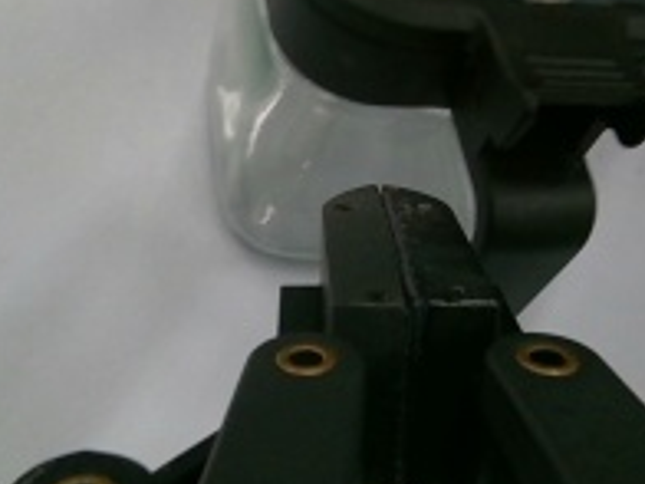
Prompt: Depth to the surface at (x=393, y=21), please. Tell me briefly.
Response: It's 100 millimeters away.

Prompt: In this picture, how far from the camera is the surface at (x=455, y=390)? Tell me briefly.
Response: 82 millimeters, roughly.

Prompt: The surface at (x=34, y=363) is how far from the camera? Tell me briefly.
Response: Depth: 148 millimeters.

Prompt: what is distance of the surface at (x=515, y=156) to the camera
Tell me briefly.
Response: About 94 millimeters from the camera.

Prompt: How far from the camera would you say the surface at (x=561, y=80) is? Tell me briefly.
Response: Around 95 millimeters.

